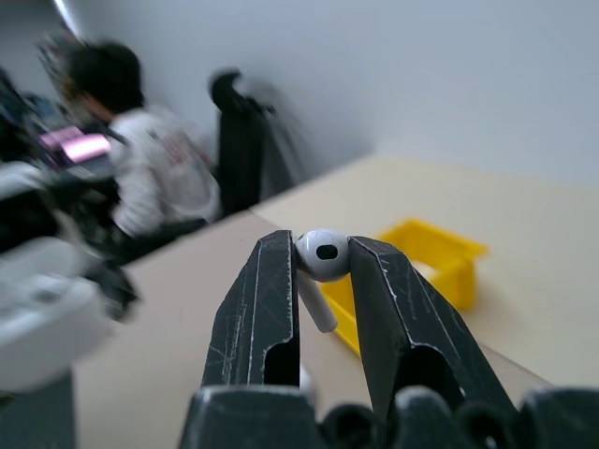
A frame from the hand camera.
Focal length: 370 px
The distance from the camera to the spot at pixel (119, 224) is 1033 mm.
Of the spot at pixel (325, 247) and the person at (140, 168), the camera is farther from the person at (140, 168).
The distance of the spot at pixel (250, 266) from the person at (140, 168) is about 1029 mm.
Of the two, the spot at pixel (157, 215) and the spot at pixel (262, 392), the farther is the spot at pixel (157, 215).
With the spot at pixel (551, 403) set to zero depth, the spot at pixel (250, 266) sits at 29 mm.
